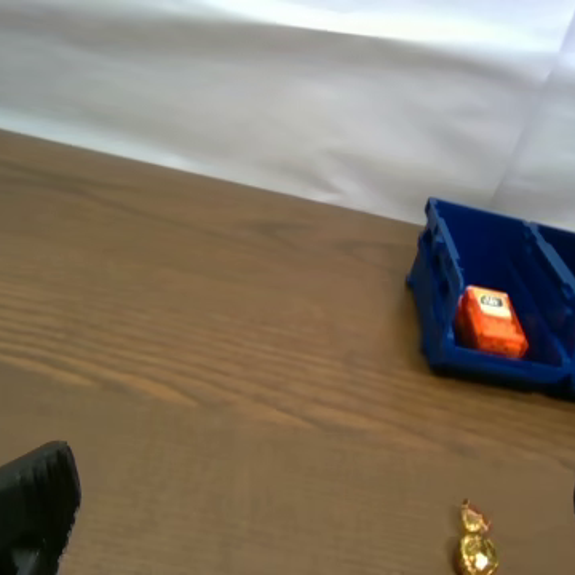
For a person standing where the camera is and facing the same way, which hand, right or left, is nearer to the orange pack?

right

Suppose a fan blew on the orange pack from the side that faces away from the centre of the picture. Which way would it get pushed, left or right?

left

